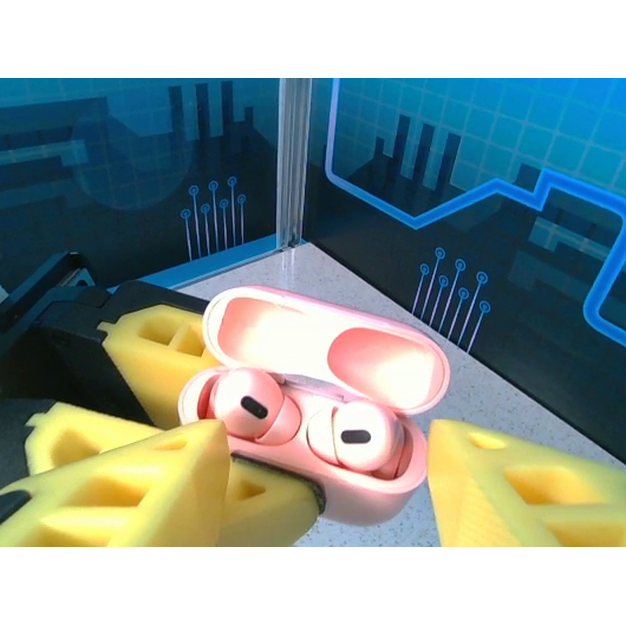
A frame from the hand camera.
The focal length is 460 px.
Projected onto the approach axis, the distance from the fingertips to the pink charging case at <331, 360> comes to 2.1 cm.
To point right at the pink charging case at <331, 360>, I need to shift 0.1 cm right and 0.4 cm up.
